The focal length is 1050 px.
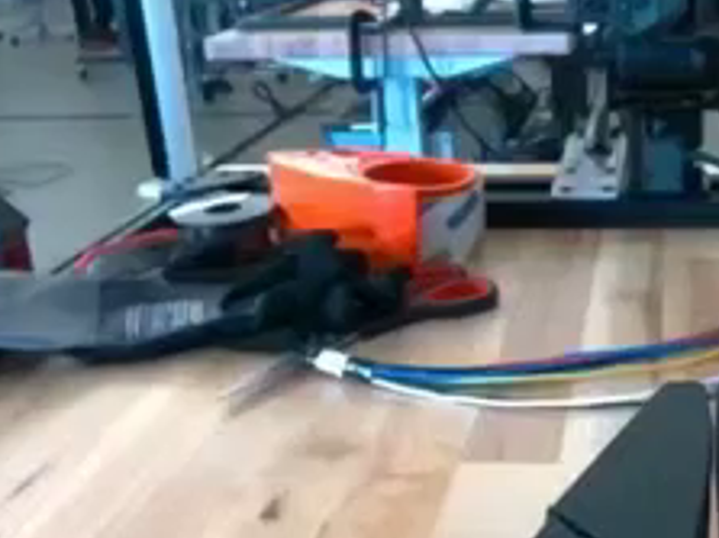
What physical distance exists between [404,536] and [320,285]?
215 mm

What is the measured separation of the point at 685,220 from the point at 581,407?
276 millimetres

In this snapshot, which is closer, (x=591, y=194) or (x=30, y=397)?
(x=30, y=397)

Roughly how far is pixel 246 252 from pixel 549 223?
210 millimetres

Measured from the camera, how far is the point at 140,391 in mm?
580

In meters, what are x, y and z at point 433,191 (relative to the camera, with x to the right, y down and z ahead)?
(0.049, -0.050, 0.682)

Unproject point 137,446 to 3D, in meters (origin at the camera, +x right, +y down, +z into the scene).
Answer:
(-0.099, 0.082, 0.527)

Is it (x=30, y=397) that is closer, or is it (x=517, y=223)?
(x=30, y=397)

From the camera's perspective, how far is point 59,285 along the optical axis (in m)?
0.67

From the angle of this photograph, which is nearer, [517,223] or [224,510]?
[224,510]

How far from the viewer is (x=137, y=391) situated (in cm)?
58.0

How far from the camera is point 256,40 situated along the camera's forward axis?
2439mm

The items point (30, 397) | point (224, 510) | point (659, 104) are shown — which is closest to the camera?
point (224, 510)

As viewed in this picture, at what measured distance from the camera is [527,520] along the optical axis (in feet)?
1.36

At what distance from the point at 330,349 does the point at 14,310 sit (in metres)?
0.17

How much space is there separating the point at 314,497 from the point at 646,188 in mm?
392

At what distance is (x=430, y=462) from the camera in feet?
1.54

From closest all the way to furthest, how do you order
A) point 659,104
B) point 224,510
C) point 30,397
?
point 224,510 → point 30,397 → point 659,104

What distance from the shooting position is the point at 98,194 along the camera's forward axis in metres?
3.75

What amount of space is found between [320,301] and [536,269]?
0.485 feet

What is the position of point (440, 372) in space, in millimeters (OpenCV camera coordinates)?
(43, 53, 549)

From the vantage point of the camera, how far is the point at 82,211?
361.7cm

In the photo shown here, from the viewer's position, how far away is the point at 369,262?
648 millimetres
